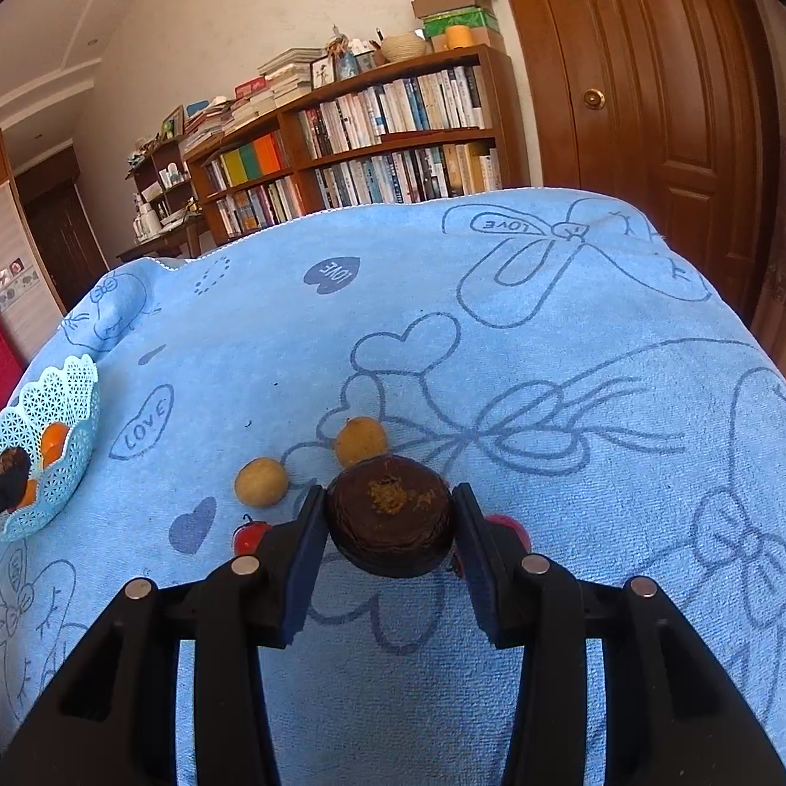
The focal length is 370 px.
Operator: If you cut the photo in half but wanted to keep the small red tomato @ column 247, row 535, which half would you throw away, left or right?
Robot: Right.
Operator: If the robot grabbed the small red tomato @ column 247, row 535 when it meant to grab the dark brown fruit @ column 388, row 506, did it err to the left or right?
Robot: Left.
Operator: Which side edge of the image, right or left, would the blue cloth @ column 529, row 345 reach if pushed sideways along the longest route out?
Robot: Left.
